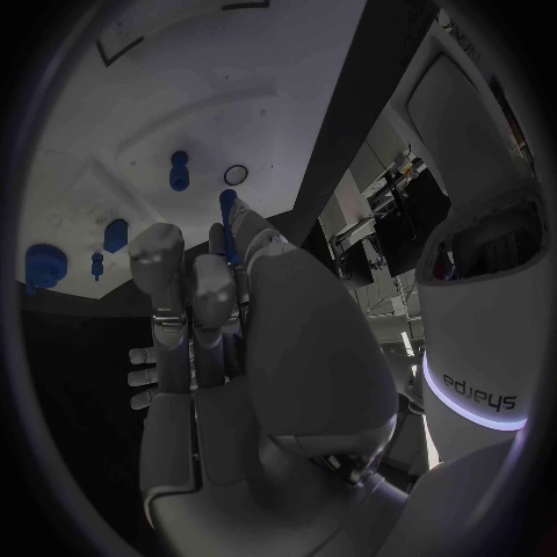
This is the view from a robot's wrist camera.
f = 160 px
need distance pixel <322, 129> to pixel <305, 132>
Measure in inches. Answer: 0.7
I want the one farther from the camera, pixel <342, 195> or pixel <305, 132>. Answer: pixel <342, 195>
Pick the farther one: pixel <287, 153> or pixel <313, 116>. Answer: pixel <287, 153>
What's the camera depth reading for pixel <322, 129>, in inches? Answer: 4.7
Estimate the distance between the camera and pixel <254, 161>. Measure in inches. Answer: 4.9
please estimate depth for pixel <251, 149>
Measure in inches. Answer: 4.3
What's the straight distance from pixel <313, 116> over to pixel <254, 161>, in inches? Answer: 2.4
